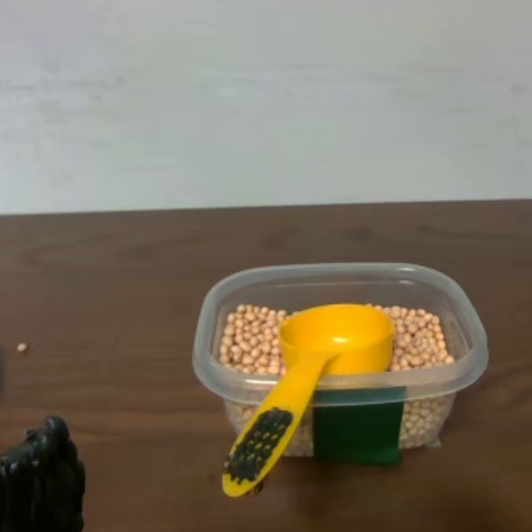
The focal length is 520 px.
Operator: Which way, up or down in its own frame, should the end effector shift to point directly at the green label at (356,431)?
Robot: Down
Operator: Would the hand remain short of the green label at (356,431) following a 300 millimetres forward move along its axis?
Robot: No
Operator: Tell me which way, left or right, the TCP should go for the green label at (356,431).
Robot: Right
